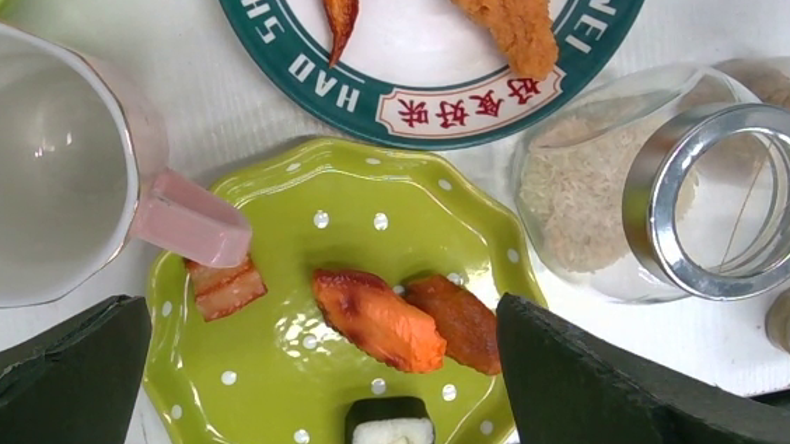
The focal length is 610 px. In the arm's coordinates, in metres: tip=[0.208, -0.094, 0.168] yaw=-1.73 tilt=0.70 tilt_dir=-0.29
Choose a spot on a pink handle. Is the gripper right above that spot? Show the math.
Pink handle: pixel (188, 222)
Where the gripper would land: (291, 219)
Gap right in the image ~ -0.037 m
Gap up in the image ~ 0.013 m
Image right, in the arm's axes = (cos(yaw), sin(yaw)) = (cos(-1.73), sin(-1.73)) = (-0.159, -0.987)
Image up, in the arm's axes = (-sin(yaw), cos(yaw)) = (0.987, -0.159)
Move = gap right * image right + gap up * image up = -0.037 * (-0.159, -0.987) + 0.013 * (0.987, -0.159) = (0.019, 0.034) m
Goal = tip + move = (0.208, -0.094) + (0.019, 0.034) = (0.227, -0.060) m
Distance to move = sqrt(0.019**2 + 0.034**2) = 0.039 m
Lined up (within 0.02 m)? 0.039 >= 0.02, so no
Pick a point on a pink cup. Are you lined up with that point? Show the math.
Pink cup: pixel (2, 151)
Where the gripper would land: (291, 219)
Gap right in the image ~ -0.119 m
Gap up in the image ~ 0.033 m
Image right, in the arm's axes = (cos(yaw), sin(yaw)) = (cos(-1.73), sin(-1.73)) = (-0.159, -0.987)
Image up, in the arm's axes = (-sin(yaw), cos(yaw)) = (0.987, -0.159)
Move = gap right * image right + gap up * image up = -0.119 * (-0.159, -0.987) + 0.033 * (0.987, -0.159) = (0.051, 0.112) m
Goal = tip + move = (0.208, -0.094) + (0.051, 0.112) = (0.259, 0.018) m
Distance to move = sqrt(0.051**2 + 0.112**2) = 0.123 m
Lined up (within 0.02 m)? 0.123 >= 0.02, so no
